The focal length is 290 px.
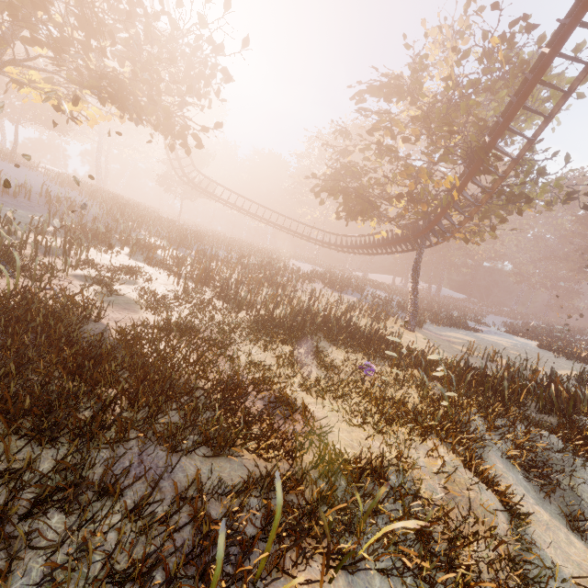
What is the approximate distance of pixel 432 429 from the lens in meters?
7.01

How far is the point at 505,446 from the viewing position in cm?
763

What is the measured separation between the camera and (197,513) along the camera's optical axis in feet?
11.4

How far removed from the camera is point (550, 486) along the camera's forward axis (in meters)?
7.26

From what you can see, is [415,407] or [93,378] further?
[415,407]

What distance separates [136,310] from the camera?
934cm

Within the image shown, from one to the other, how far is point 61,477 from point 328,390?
641 centimetres

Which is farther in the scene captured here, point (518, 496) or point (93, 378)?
point (518, 496)

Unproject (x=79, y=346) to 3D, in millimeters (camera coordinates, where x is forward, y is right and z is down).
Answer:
(5902, -4307, 1061)

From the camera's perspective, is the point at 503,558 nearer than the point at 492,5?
Yes

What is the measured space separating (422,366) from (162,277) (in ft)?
42.0

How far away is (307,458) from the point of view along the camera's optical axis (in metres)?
5.38

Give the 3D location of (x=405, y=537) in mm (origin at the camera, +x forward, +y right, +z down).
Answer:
(4105, 1559, 3393)

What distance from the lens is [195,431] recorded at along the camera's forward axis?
16.4 ft

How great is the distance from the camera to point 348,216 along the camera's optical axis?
875 inches

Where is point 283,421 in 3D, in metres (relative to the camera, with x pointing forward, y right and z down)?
(6.60, -0.24, 2.86)

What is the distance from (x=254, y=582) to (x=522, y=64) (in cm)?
2308

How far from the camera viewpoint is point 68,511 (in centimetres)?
297

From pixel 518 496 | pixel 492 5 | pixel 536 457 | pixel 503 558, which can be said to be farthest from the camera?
pixel 492 5

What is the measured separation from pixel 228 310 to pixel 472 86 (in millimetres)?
18038

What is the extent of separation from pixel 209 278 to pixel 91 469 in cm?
1335

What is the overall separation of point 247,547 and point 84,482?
191 centimetres

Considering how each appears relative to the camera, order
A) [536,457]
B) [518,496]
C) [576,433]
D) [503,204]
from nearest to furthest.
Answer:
1. [518,496]
2. [536,457]
3. [576,433]
4. [503,204]
